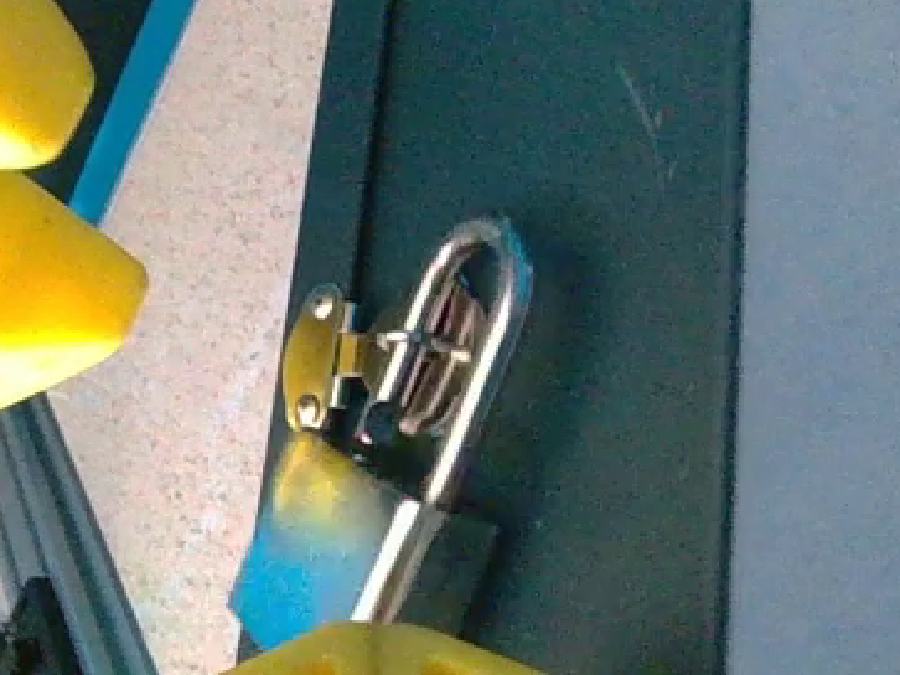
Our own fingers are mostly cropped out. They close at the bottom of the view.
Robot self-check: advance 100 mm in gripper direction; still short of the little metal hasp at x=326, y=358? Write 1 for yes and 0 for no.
0
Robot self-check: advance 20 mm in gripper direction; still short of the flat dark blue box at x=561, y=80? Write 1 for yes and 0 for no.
1
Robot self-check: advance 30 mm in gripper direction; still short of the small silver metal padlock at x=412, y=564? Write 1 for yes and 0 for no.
0
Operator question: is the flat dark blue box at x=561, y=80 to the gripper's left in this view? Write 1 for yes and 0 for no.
0
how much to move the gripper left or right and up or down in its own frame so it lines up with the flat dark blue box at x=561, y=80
right 23 mm, up 44 mm
